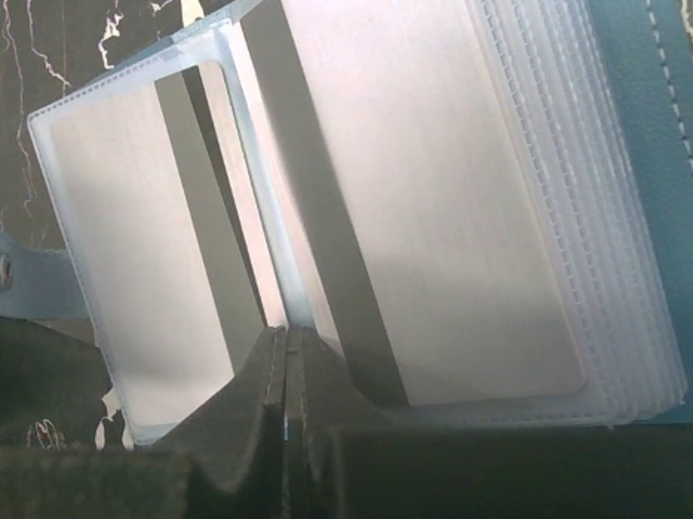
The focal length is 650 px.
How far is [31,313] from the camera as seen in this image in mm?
173

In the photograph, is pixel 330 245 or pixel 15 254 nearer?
pixel 330 245

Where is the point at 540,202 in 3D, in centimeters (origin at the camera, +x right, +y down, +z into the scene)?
(2.9, -0.9, 10.0)

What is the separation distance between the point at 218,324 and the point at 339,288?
4.0 cm

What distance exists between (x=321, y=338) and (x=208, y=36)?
69 mm

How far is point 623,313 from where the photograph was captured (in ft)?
0.332

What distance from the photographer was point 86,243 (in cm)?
17.0

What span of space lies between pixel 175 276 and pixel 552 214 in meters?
0.092

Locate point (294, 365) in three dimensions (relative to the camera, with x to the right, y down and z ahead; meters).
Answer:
(-0.009, 0.019, 0.114)

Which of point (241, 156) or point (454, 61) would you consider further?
point (241, 156)

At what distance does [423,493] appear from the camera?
0.032 metres

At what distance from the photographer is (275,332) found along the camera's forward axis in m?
0.135

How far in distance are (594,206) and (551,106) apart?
0.054ft

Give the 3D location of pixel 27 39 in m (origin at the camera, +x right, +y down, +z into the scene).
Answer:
(-0.100, -0.069, 0.192)

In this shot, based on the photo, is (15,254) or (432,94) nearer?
(432,94)

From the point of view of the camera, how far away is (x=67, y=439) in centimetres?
21.8

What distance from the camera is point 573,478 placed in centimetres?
3.3

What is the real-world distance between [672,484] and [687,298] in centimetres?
8.1

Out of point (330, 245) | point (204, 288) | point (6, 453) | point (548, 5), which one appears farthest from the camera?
point (204, 288)

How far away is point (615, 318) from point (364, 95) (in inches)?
2.14

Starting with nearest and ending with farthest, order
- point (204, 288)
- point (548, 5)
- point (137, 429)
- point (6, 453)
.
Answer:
point (6, 453) < point (548, 5) < point (204, 288) < point (137, 429)

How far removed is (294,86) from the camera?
121 mm

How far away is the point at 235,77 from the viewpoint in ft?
0.438
